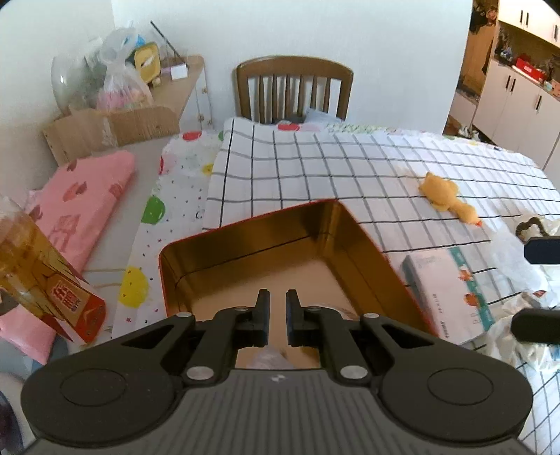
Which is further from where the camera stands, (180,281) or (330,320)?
(180,281)

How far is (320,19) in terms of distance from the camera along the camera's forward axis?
2.574 ft

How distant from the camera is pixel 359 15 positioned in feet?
2.53

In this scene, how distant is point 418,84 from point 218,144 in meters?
1.17

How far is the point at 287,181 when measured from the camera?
0.38m

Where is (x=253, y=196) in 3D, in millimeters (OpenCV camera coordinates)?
(-33, -49, 352)

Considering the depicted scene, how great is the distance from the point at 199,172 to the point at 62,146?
0.39m

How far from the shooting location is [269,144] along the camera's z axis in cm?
43.7

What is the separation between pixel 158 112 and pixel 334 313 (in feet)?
1.71

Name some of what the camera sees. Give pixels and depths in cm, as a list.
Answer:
- wooden chair (294,66): 87.0 cm
- tissue pack (451,290): 23.1 cm
- yellow plush duck (447,201): 33.1 cm
- checked tablecloth (315,168): 39.8 cm

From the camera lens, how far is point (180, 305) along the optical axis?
23.5 cm

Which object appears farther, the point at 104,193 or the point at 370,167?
the point at 370,167

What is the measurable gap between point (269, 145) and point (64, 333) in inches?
16.01

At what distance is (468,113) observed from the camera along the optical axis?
2048mm

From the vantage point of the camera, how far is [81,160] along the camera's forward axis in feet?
1.25

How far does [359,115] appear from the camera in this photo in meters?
1.15

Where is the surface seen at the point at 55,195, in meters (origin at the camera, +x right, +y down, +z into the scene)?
(-0.412, -0.070, 0.354)

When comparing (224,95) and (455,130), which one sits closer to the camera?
(224,95)
